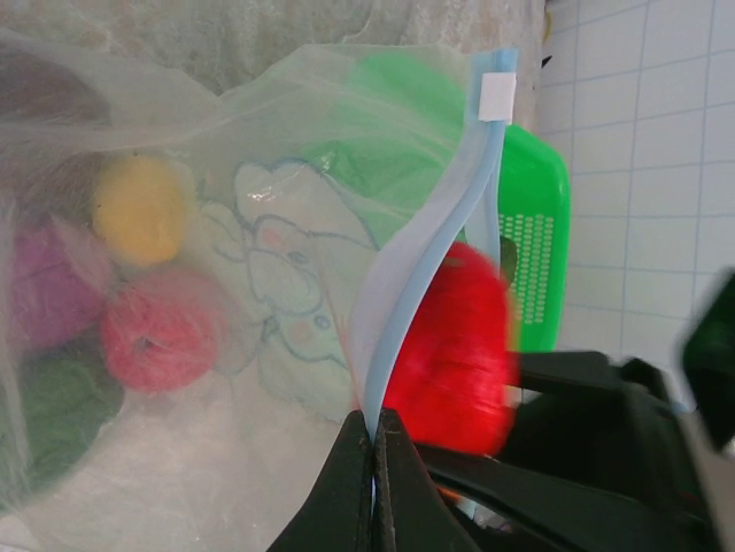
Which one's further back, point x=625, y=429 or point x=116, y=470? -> point x=116, y=470
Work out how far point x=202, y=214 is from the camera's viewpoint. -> 32.2 centimetres
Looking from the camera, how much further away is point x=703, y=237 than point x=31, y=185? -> 35.1 centimetres
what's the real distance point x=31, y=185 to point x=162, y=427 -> 17.3 centimetres
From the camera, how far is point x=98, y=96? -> 27.8 centimetres
